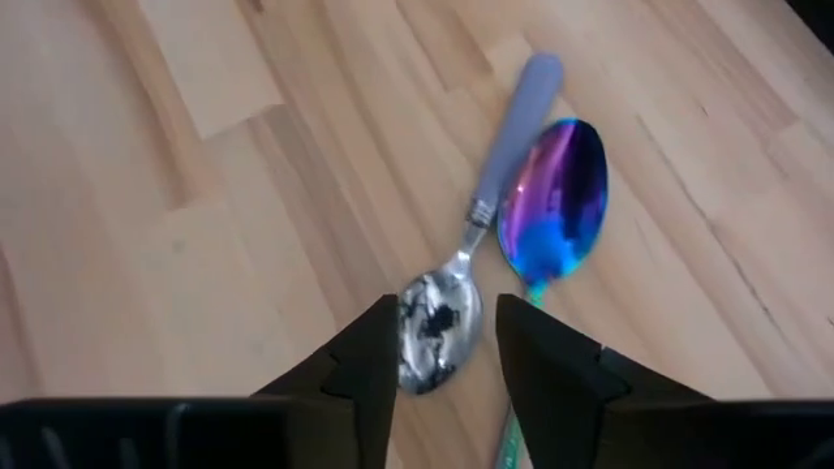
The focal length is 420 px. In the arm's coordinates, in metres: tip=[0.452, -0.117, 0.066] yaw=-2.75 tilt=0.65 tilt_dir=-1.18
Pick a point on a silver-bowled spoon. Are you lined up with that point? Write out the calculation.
Silver-bowled spoon: pixel (443, 318)
Going straight down, the gripper lands at: (441, 328)
Error right in the image ≈ 0.001 m
Error up in the image ≈ 0.004 m
Image right, in the arm's axes = (cos(yaw), sin(yaw)) = (cos(-2.75), sin(-2.75)) = (-0.924, -0.382)
Image up, in the arm's axes = (-sin(yaw), cos(yaw)) = (0.382, -0.924)
Move = error right × image right + error up × image up = 0.001 × (-0.924, -0.382) + 0.004 × (0.382, -0.924) = (0.001, -0.004) m
Goal = tip + move = (0.452, -0.117) + (0.001, -0.004) = (0.453, -0.121) m
Length of the move = √(0.001² + (-0.004)²) = 0.004 m
Lined up (within 0.02 m)? 0.004 < 0.02, so yes
